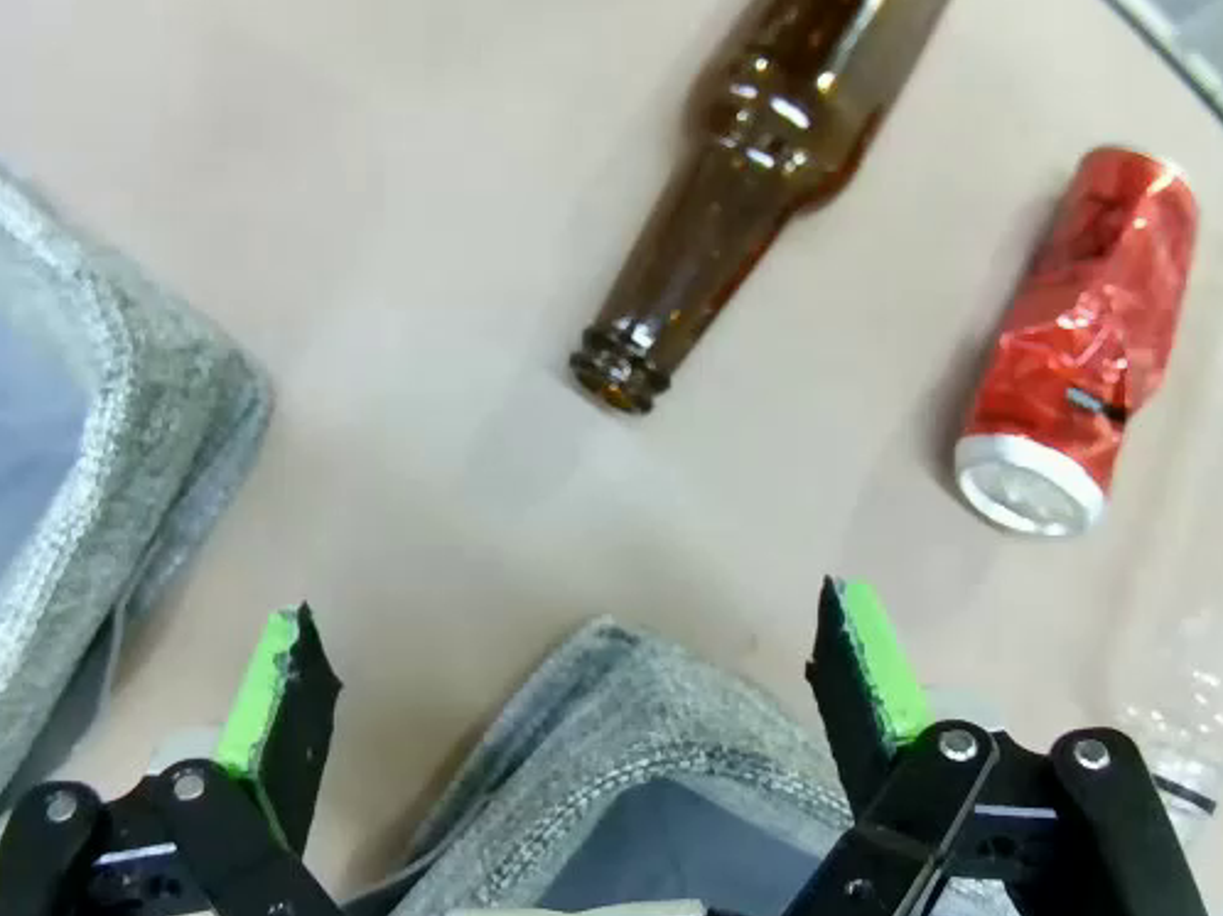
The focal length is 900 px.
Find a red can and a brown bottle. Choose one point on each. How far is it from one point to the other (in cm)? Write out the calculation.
Red can: at (1074, 340), depth ≈ 23.3 cm
Brown bottle: at (777, 133), depth ≈ 22.6 cm
Gap in the image plane ≈ 10.9 cm
Depth gap = 23.3 − 22.6 = 0.7 cm
Distance = √(gap in the image plane² + depth gap²) = √(10.9² + 0.7²) = 10.9 cm
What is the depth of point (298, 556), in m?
0.243
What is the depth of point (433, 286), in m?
0.254
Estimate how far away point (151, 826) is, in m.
0.093
